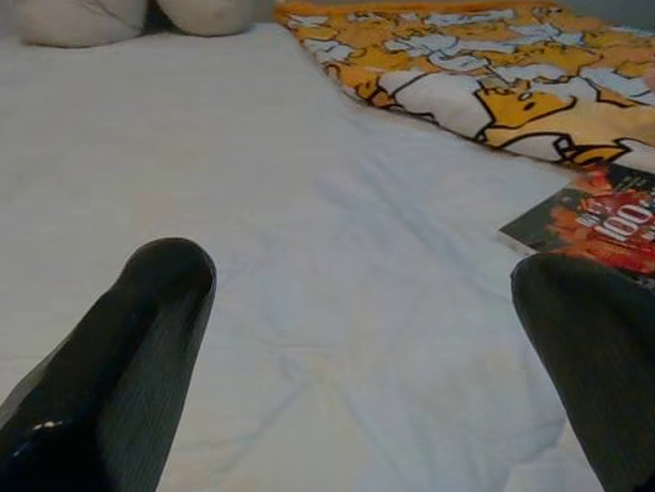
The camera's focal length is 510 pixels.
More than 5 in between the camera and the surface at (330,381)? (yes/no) yes
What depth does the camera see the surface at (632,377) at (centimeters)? 6.9 cm
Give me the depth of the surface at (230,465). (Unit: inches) 10.5 in
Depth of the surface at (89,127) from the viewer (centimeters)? 62.1 cm
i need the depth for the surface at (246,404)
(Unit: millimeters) 294 mm
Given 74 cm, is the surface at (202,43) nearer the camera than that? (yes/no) no
